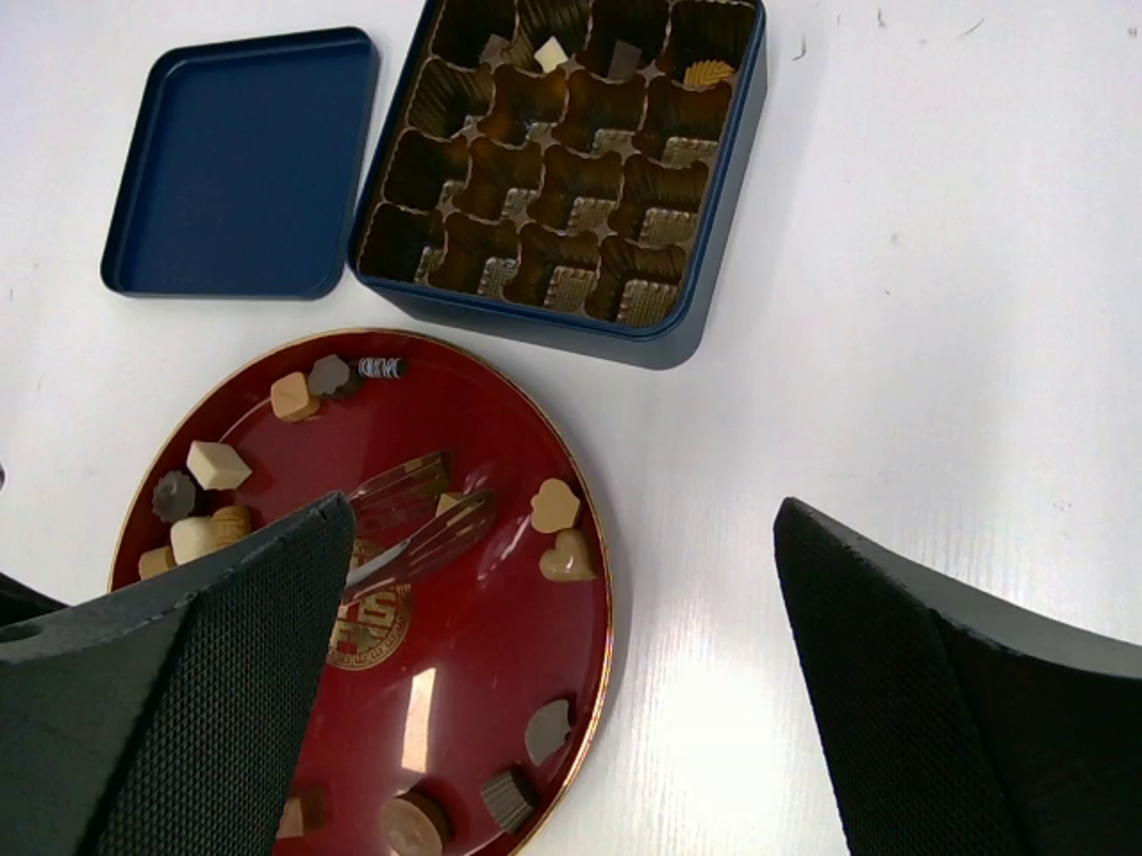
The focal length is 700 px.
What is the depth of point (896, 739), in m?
0.09
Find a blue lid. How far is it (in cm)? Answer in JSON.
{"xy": [247, 143], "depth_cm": 47.5}
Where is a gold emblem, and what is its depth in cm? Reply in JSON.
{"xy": [370, 628], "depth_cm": 37.9}
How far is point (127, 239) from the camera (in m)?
0.49
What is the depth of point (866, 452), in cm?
33.1
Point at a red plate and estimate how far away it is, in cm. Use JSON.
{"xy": [422, 708], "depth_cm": 36.3}
